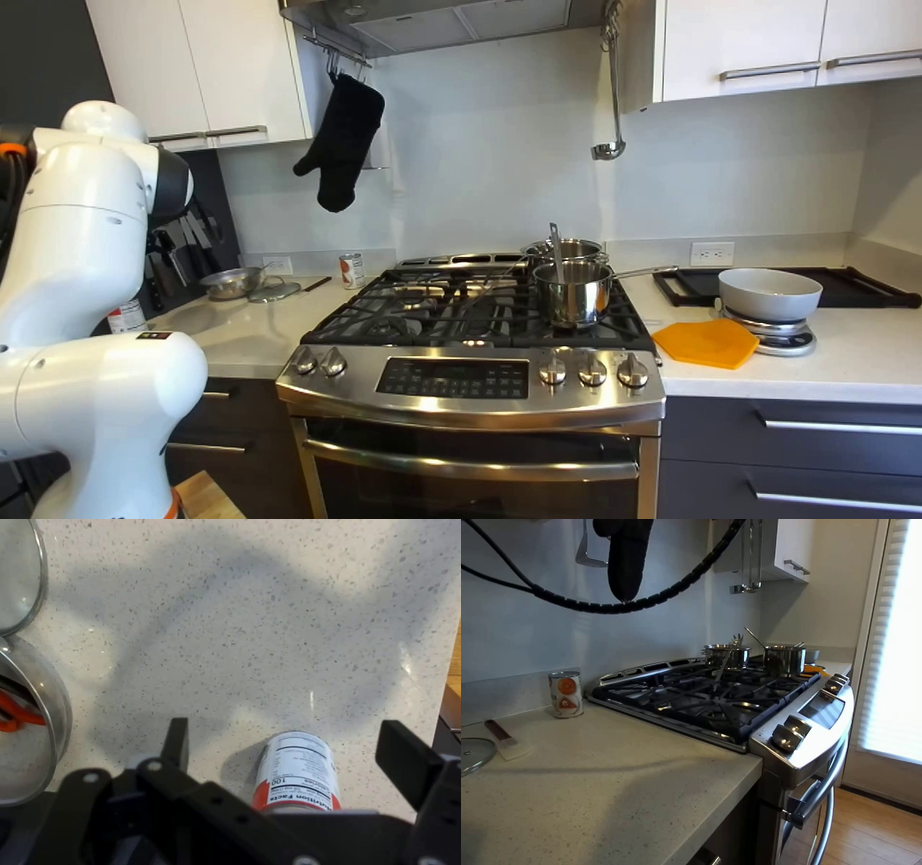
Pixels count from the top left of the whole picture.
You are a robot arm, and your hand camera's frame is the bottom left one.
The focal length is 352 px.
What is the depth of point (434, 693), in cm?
30.9
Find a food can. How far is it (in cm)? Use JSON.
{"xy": [297, 768], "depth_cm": 29.0}
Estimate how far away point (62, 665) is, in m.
0.379
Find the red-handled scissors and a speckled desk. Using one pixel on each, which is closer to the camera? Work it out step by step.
Red-handled scissors: pixel (9, 707), depth ~ 38.5 cm
Speckled desk: pixel (213, 663), depth ~ 34.1 cm
Compare the depths: 34.1 < 38.5
Closer to the camera: speckled desk
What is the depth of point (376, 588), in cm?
28.6
